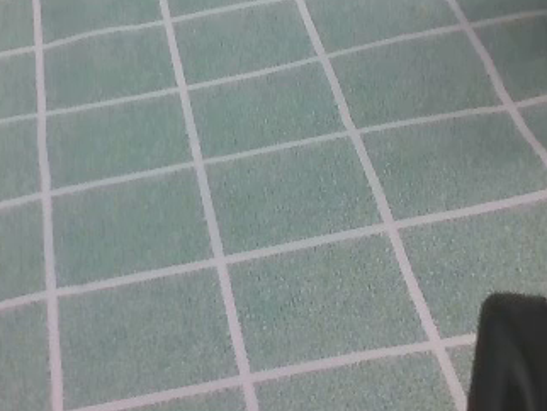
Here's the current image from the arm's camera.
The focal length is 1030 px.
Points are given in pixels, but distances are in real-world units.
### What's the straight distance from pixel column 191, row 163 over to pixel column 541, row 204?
10 cm

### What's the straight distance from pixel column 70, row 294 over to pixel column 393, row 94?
12 cm

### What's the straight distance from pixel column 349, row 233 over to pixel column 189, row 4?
13 cm

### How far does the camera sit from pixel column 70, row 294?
28 cm

